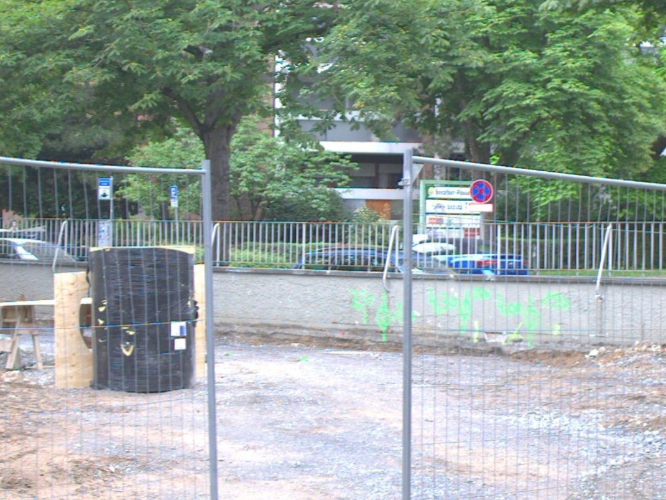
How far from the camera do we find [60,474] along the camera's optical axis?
13.8 m

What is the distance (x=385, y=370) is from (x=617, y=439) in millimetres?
8419

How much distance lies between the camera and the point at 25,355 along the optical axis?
89.3 ft

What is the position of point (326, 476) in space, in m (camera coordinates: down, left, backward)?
(1.58, 0.04, -14.98)

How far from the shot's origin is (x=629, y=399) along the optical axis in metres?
20.9

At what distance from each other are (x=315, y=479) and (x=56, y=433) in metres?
3.72

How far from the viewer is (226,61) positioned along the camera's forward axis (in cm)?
3740

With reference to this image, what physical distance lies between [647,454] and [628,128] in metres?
39.6

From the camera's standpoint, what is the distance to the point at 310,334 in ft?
109

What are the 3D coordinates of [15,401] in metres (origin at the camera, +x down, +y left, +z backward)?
(1.46, 3.09, -20.68)

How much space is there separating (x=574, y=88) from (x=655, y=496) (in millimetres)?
40830

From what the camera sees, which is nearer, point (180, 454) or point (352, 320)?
point (180, 454)

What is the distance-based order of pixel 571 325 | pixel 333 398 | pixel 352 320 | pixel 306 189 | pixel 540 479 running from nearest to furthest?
pixel 540 479 → pixel 333 398 → pixel 571 325 → pixel 352 320 → pixel 306 189

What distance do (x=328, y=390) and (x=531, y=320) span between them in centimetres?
733

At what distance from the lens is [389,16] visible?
3756 cm

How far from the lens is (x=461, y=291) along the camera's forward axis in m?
30.9

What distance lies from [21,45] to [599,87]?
1716 cm

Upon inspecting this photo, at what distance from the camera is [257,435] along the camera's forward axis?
18053 millimetres

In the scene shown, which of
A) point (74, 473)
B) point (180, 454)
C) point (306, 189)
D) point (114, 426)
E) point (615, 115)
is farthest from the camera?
point (306, 189)

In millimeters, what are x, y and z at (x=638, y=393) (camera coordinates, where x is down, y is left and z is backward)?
(1430, -3069, -21422)

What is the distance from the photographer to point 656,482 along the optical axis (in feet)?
48.7

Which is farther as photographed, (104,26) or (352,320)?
(104,26)

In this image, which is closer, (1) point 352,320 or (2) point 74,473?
(2) point 74,473
